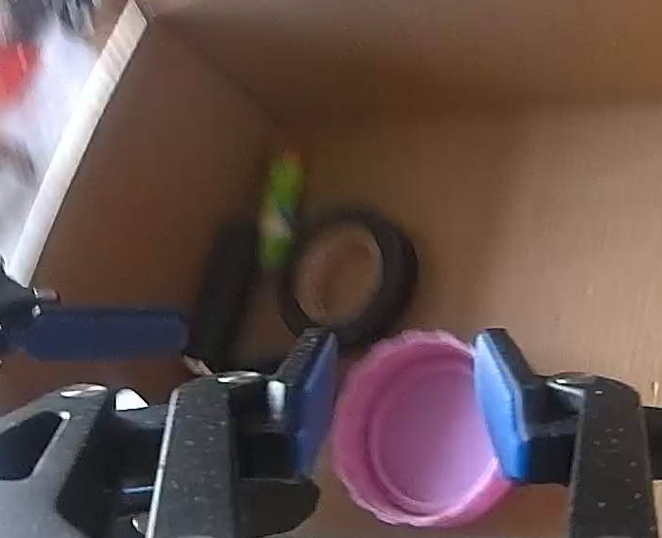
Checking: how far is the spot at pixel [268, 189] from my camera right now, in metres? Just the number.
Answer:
0.361
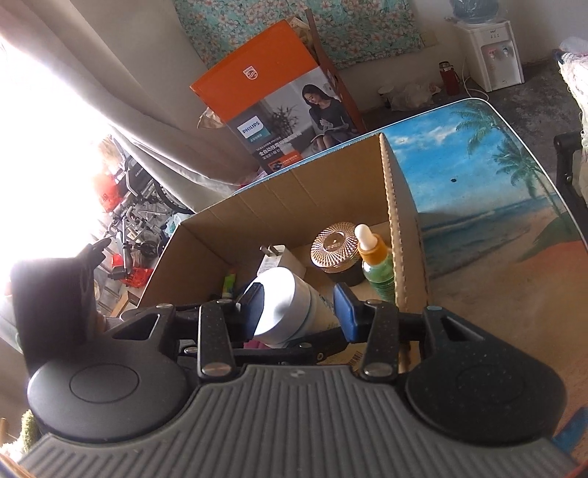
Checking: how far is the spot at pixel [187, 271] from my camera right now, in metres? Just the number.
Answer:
0.367
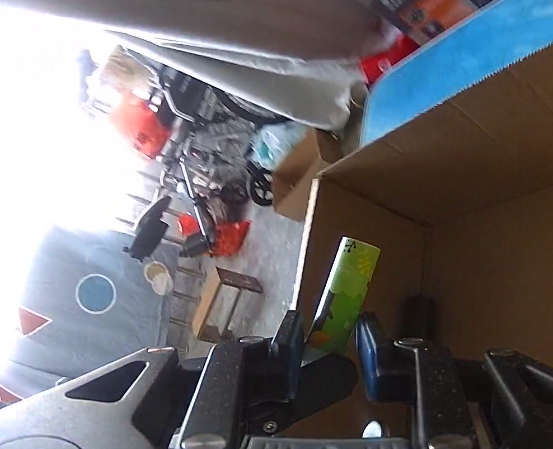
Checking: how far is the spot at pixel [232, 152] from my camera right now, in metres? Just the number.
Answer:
1.863
